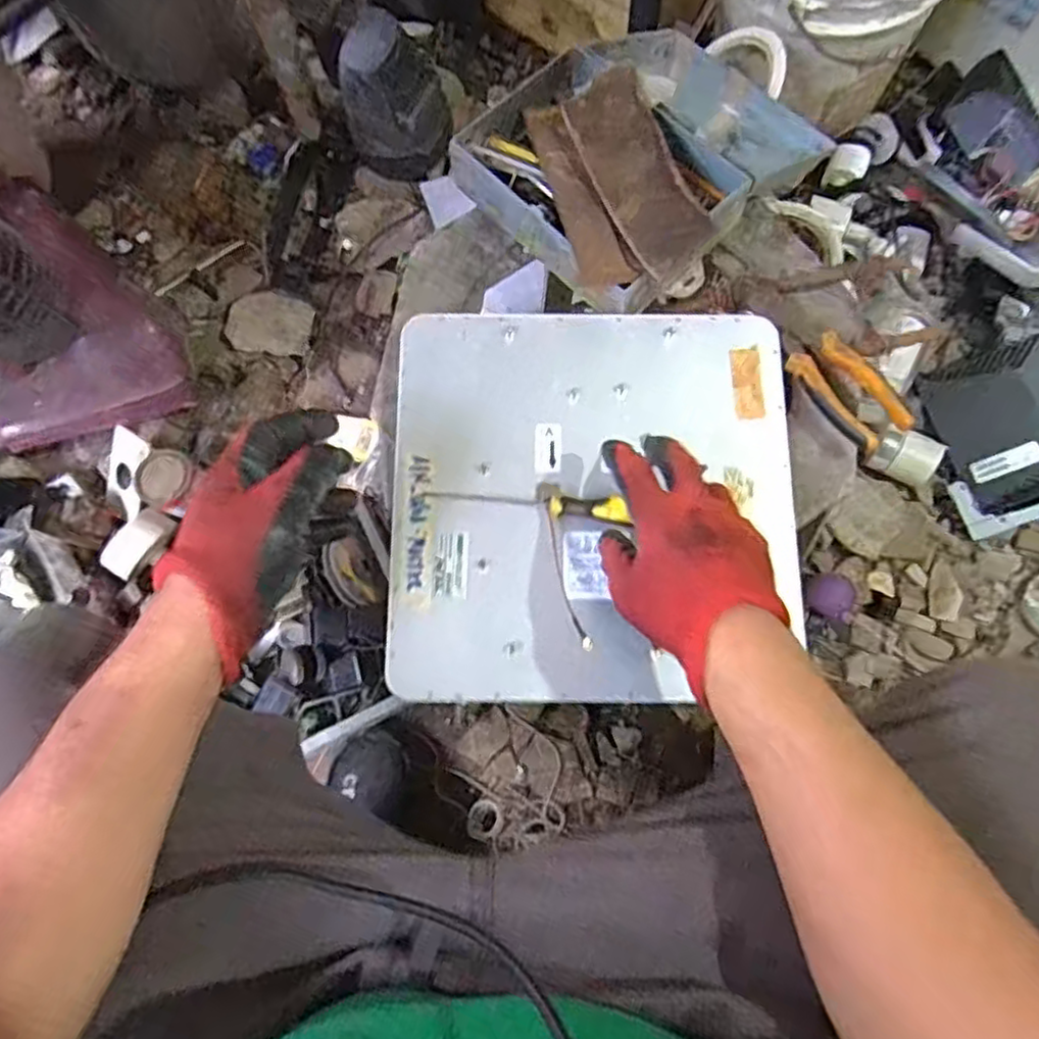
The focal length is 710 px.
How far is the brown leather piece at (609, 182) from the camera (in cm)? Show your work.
Opposite edges: (566, 98), (667, 296)
Actual size ≈ 18.4 cm
Apparent size = √((667 − 566)² + (296 − 98)²) = 222 px
Distance from the camera = focal length × actual size / apparent size = 710 × 18.4 / 222 = 58.8 cm
